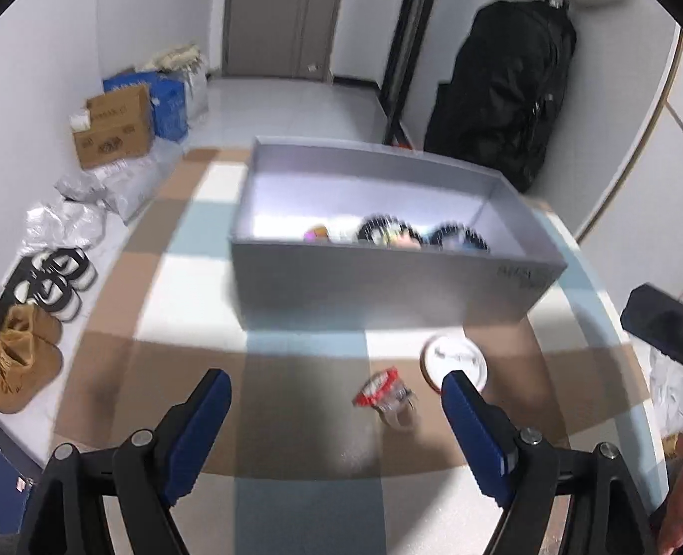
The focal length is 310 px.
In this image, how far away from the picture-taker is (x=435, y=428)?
0.436 ft

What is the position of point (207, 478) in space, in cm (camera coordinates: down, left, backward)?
(8.4, 5.6, -9.9)

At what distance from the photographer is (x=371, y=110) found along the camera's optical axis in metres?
1.720

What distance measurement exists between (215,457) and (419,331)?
0.127 metres

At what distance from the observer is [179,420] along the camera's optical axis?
0.227 feet

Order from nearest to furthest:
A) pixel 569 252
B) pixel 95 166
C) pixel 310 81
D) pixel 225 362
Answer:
pixel 225 362, pixel 569 252, pixel 95 166, pixel 310 81

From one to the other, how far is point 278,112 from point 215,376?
5.514 ft

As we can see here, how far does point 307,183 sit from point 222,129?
1.331 metres

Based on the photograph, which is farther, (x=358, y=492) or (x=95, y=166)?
(x=95, y=166)

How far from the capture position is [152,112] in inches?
33.30

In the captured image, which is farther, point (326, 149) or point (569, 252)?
point (569, 252)

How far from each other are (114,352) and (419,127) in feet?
4.210

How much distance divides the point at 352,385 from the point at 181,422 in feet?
0.297

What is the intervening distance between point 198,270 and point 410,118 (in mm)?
1357

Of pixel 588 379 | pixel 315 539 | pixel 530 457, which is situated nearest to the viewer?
pixel 530 457

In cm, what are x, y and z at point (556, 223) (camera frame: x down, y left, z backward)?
(-7.0, -26.4, -30.6)

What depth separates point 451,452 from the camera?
12.5 cm

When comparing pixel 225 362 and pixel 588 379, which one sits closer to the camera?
pixel 225 362

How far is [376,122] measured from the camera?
1.575 meters

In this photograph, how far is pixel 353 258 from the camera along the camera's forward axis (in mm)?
121

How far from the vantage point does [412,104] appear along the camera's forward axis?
1.207m

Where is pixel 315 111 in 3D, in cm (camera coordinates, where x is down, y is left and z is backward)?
(-93.4, 14.1, -154.2)

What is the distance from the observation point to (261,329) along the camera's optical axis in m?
0.153
